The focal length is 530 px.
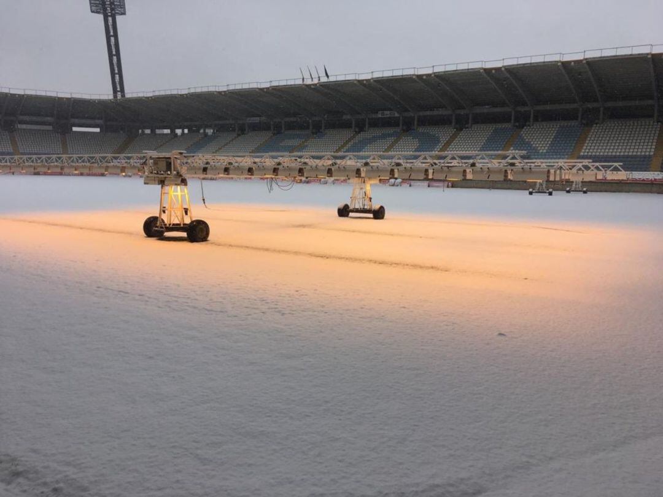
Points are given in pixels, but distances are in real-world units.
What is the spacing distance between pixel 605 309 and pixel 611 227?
49.2 ft

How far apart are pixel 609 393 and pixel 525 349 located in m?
1.37

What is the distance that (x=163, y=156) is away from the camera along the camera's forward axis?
1819 centimetres

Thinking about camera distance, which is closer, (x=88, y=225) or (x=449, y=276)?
(x=449, y=276)

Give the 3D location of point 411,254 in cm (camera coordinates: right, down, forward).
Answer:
(211, 17, 1403)

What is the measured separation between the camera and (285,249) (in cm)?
1494

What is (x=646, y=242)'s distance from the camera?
1728 centimetres

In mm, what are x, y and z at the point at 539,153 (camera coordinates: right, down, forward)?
(23059, -10562, 58969)

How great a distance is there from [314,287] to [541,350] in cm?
458

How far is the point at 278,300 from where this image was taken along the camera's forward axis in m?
8.84

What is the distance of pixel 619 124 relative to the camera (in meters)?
58.8

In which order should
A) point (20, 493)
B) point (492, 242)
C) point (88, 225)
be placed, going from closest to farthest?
point (20, 493)
point (492, 242)
point (88, 225)

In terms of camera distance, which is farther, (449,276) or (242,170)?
(242,170)

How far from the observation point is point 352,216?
25.8 metres

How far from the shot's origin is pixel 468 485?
3584 millimetres

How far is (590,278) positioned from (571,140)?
5398cm

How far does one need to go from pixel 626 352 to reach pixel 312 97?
227ft

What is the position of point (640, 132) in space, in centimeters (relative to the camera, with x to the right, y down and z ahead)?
(3266, -1223, 5631)

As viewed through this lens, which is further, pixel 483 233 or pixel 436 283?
pixel 483 233

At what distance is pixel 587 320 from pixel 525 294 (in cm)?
177

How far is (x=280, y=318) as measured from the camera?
773cm

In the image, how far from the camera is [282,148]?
76750 millimetres

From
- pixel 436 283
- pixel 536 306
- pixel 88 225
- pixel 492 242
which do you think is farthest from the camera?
pixel 88 225
